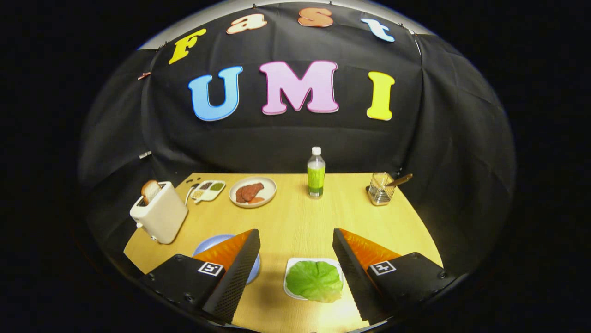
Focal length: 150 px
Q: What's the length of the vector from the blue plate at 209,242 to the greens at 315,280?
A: Around 302 mm.
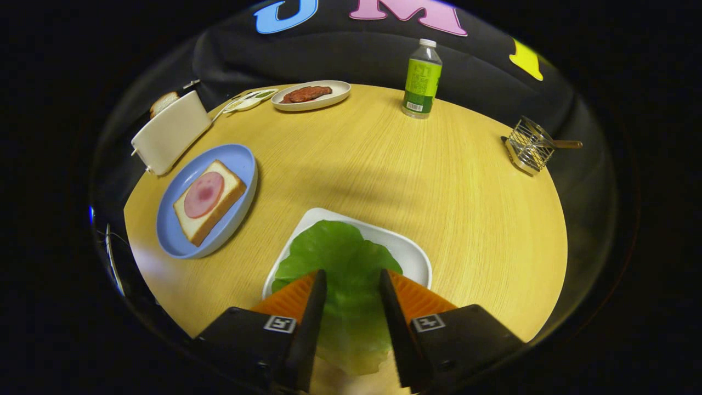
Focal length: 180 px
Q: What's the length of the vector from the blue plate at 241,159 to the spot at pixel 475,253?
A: Around 343 mm.
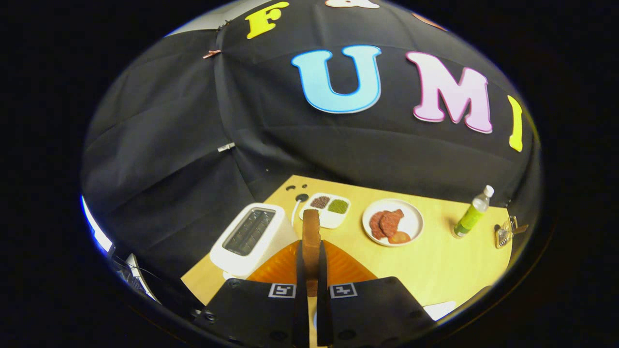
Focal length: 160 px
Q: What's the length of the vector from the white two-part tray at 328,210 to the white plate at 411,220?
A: Around 286 mm.
